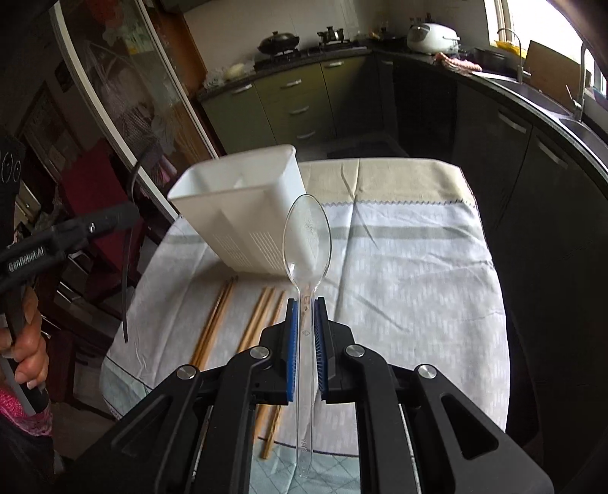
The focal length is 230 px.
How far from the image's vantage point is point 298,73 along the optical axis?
125.7 centimetres

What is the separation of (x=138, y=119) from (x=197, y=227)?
0.918 metres

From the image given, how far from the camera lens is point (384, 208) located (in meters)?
0.343

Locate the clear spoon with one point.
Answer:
(307, 243)

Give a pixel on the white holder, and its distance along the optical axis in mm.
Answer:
(243, 213), 218 mm

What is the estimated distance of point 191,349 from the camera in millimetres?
286

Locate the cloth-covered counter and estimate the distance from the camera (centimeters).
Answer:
(399, 266), 28.1 centimeters

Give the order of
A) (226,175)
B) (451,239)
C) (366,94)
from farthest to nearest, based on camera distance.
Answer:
(366,94), (451,239), (226,175)

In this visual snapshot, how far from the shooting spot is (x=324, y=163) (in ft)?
1.496

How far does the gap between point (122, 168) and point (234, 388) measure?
1.457m

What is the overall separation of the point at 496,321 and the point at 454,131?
3.171ft

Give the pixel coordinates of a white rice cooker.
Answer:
(433, 38)

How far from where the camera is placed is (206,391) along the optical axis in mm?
65

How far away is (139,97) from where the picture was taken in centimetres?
70.4

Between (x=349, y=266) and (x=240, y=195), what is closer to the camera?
(x=240, y=195)

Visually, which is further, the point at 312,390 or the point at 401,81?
the point at 401,81

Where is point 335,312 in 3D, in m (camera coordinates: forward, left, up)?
(0.271, -0.040, -0.073)

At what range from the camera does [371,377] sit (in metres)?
0.065

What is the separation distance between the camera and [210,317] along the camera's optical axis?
0.310 metres

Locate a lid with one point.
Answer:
(278,41)

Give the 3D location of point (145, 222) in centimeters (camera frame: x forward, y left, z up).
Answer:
(118.8, 95.4, 17.4)

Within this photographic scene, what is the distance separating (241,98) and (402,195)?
4.993ft
